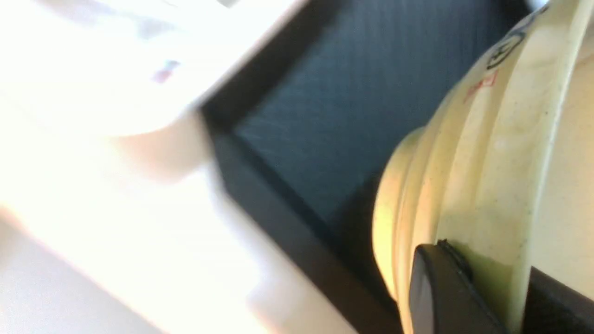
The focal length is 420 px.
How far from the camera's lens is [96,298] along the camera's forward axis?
27.6 centimetres

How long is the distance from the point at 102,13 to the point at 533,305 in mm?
211

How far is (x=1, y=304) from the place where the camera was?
0.269 meters

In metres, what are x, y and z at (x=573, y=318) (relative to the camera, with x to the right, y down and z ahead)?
(0.051, 0.027, 0.078)

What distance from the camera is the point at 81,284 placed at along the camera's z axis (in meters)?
0.273

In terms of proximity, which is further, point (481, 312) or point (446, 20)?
point (446, 20)

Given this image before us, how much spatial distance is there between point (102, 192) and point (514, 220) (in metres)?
0.248

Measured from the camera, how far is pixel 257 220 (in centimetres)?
28.1

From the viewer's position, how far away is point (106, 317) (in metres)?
0.278

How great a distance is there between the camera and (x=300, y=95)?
0.896 ft

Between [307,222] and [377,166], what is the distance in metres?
0.061

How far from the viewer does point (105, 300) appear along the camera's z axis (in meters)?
0.277

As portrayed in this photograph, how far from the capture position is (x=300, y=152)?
278mm

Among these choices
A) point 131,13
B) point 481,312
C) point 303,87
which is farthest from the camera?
point 303,87

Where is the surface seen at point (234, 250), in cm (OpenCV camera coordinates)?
(-4.4, 5.3, 28.4)

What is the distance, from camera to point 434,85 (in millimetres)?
283

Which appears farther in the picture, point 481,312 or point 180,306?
point 180,306

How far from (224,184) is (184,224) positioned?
0.037 meters

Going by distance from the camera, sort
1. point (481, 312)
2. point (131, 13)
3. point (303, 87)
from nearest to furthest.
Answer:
point (481, 312)
point (131, 13)
point (303, 87)

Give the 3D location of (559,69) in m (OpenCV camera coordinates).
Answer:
(0.056, -0.022, 0.091)

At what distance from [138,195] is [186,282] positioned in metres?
0.067

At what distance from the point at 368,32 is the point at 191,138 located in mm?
133

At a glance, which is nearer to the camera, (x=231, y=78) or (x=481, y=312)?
(x=481, y=312)
